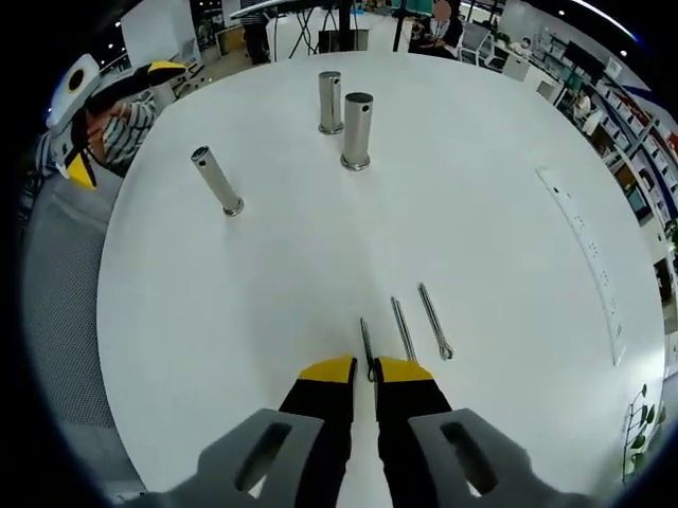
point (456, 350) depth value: 5 inches
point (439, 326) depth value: 5 inches
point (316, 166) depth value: 8 inches
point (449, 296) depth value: 6 inches
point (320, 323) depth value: 5 inches
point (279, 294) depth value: 6 inches
